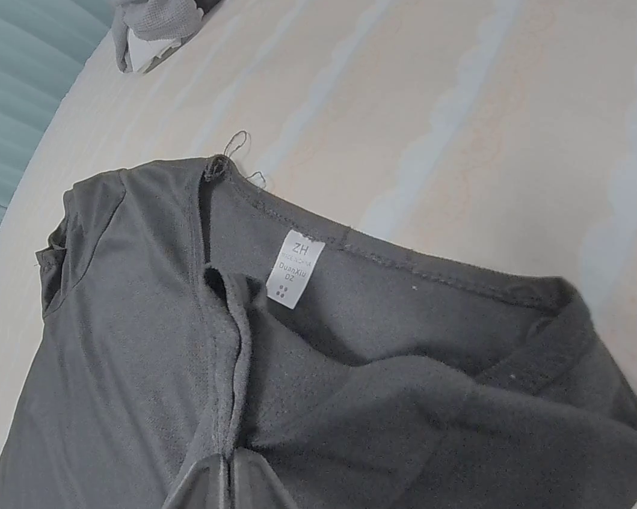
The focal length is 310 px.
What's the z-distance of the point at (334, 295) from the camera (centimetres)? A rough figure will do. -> about 13 cm
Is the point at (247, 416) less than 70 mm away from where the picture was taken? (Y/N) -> N
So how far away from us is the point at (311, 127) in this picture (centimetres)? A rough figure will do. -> about 17 cm
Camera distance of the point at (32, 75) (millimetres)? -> about 878 mm
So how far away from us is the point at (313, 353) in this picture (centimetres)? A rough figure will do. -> about 11 cm
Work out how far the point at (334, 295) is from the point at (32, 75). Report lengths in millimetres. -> about 1615 mm
